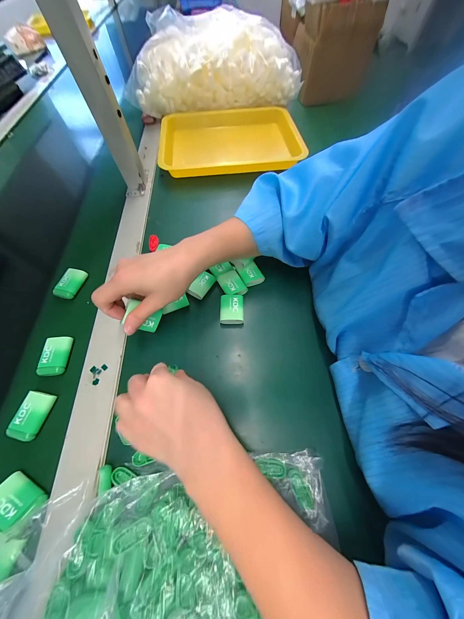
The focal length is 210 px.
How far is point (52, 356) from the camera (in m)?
0.28
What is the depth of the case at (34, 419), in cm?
25.3
